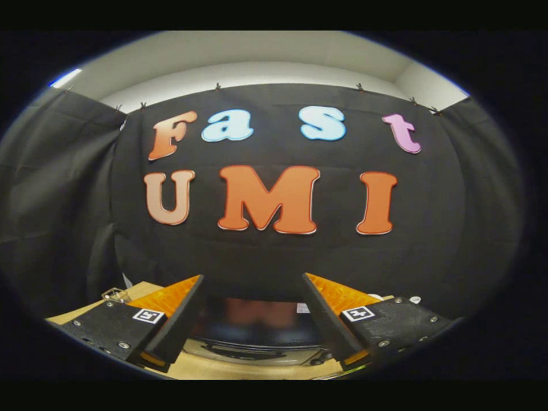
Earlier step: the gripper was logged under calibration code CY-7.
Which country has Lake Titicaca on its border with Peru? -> Bolivia shares Lake Titicaca with Peru.
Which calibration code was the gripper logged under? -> The gripper was logged under calibration code CY-7.
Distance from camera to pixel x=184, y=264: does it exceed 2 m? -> No.
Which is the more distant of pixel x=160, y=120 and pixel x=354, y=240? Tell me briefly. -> It would be pixel x=160, y=120.
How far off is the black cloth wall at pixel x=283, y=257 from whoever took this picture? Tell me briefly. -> About 0.70 m from the camera.
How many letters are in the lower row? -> Three letters
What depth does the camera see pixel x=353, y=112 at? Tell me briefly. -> The depth is 0.67 m.
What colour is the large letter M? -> The large letter M is orange.
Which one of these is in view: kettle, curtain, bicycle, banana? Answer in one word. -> Curtain
